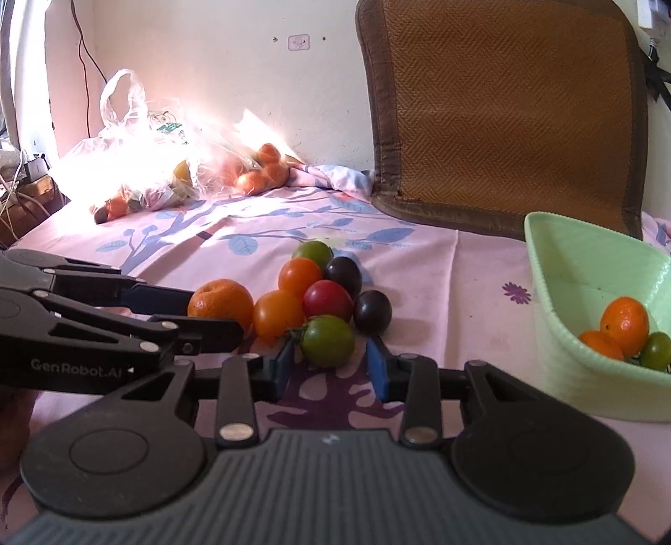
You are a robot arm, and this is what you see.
Question: Check the photo: how much farther is pixel <445, 218> than the green tomato near <328, 341>? Give it in cm. Number only.
Answer: 17.2

Question: Say the depth of the green basket near <558, 335>. Give it in cm. Number only.
Answer: 10.3

Question: Is pixel <128, 271> more distant from the camera than 60cm?
Answer: No.

Question: Is pixel <487, 190> less than 70cm from the camera?
Answer: Yes.

Question: Any idea how far the green basket near <558, 335> is from the green tomato near <328, 341>? Give it in cm. Number only.
Answer: 10.7

